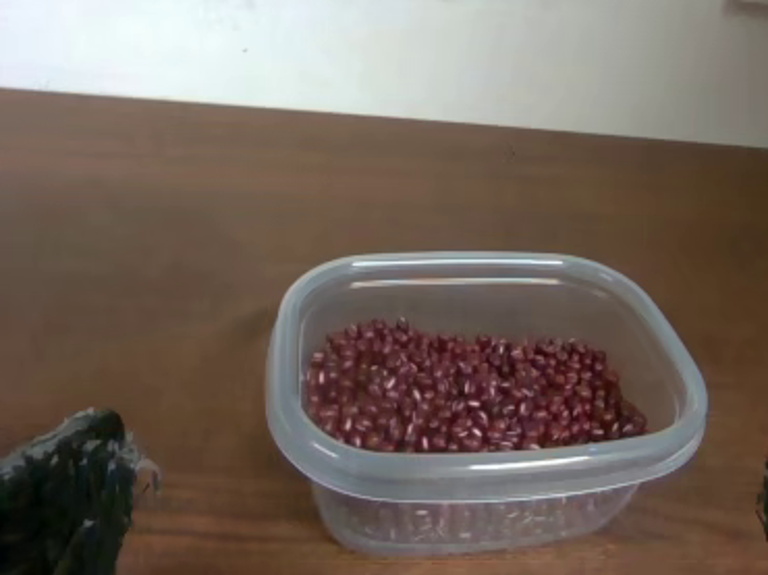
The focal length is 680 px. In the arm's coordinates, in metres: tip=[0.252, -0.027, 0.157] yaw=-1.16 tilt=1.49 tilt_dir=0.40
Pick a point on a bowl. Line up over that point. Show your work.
Bowl: at (407, 503)
Where the gripper would land: below the picture
Offset right in the picture ≈ -0.004 m
Offset up in the picture ≈ 0.073 m
Picture right, in the arm's axes = (cos(yaw), sin(yaw)) = (cos(-1.16), sin(-1.16)) = (0.399, -0.917)
Picture up, in the arm's axes = (-sin(yaw), cos(yaw)) = (0.917, 0.399)
Move = offset right × picture right + offset up × picture up = -0.004 × (0.399, -0.917) + 0.073 × (0.917, 0.399) = (0.065, 0.033) m
Goal = tip + move = (0.252, -0.027) + (0.065, 0.033) = (0.317, 0.006) m
Length of the move = √(0.065² + 0.033²) = 0.073 m
Lined up already (within 0.02 m)? 0.073 ≥ 0.02, so no
